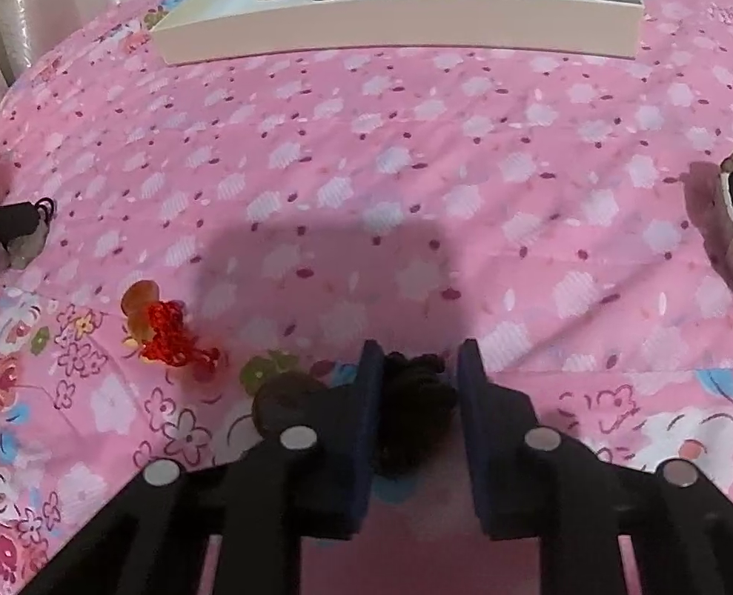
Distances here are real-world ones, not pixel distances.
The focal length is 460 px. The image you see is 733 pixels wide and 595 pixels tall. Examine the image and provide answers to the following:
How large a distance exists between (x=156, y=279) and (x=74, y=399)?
0.207ft

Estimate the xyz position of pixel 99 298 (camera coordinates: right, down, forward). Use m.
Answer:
(-0.121, 0.004, 0.182)

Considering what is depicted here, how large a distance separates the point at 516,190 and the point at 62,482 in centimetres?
21.0

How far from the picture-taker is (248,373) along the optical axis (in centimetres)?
14.7

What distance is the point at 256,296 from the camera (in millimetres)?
163

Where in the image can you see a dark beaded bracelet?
(416,407)

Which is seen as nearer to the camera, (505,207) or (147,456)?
(147,456)

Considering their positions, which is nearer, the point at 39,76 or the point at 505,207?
the point at 505,207

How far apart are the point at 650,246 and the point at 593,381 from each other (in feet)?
0.184

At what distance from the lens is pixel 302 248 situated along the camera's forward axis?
0.557ft

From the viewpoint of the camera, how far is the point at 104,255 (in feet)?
0.646

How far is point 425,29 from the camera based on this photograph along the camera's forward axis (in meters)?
0.220

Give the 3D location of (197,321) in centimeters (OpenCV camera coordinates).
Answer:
(-6.3, 1.0, 16.3)

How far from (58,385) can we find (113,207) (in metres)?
0.100

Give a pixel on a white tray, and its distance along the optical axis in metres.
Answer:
[402,32], 0.227 metres

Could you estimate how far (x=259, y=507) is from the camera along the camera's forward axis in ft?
0.208

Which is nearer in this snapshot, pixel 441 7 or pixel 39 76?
pixel 441 7

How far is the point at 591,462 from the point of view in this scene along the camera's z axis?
6.8cm

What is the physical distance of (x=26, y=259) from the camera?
211 millimetres

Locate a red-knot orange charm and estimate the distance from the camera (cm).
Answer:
(160, 326), 14.5 cm
